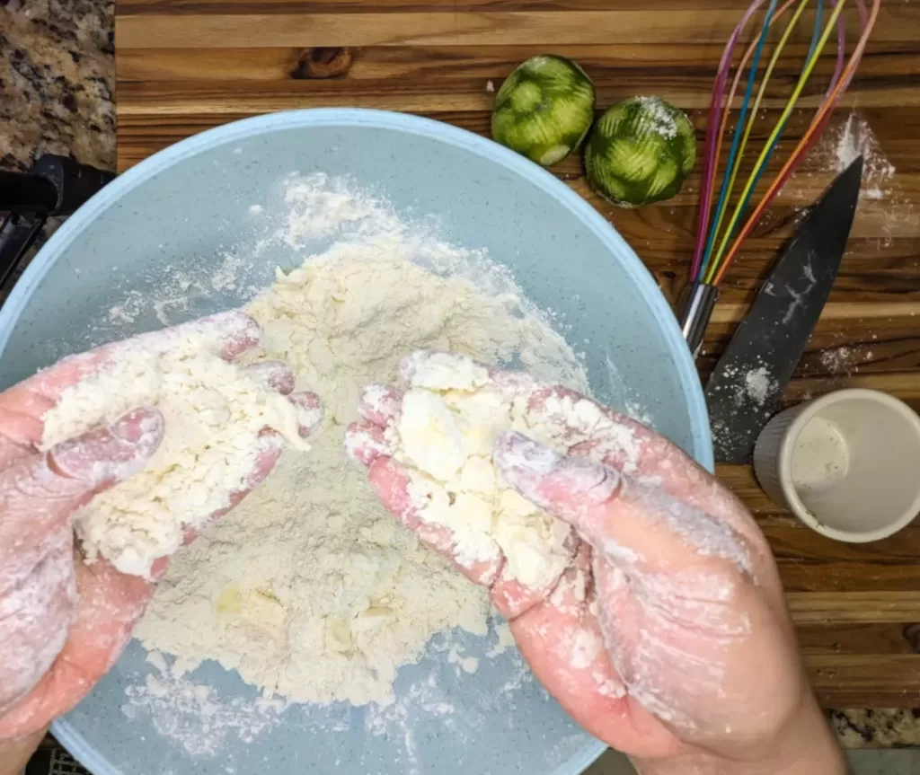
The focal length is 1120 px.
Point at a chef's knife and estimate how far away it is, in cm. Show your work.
Location: (780, 321)
Edge pixels: (717, 460), (860, 156)
Size in pixels = √((860 - 717)² + (460 - 156)²) = 336 px
True size ≈ 15.5 cm
Depth = focal length × true size / size in pixels = 1120 × 15.5 / 336 = 51.7 cm
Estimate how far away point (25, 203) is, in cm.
48.3
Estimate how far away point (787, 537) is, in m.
0.538
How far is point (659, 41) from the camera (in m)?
0.522
